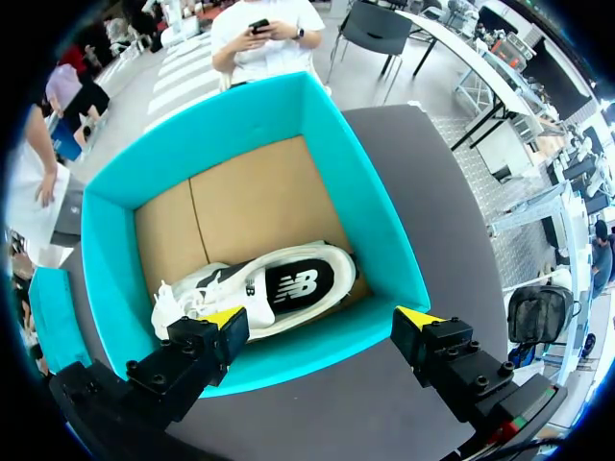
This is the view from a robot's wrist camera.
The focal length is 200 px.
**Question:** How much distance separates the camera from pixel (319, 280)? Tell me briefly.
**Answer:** 0.240 m, roughly.

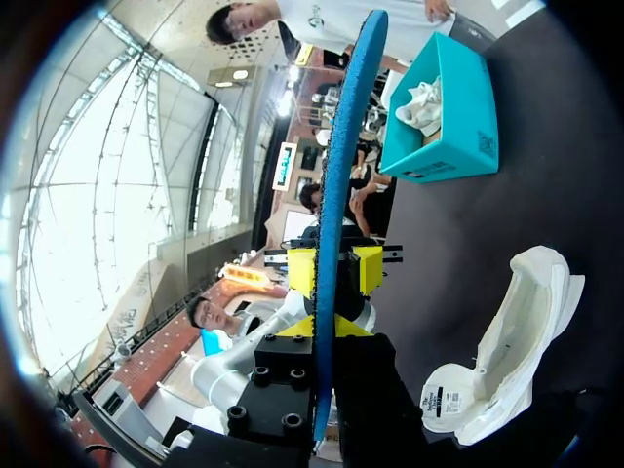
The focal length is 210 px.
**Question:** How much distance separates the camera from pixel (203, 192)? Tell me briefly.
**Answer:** 5.083 m, roughly.

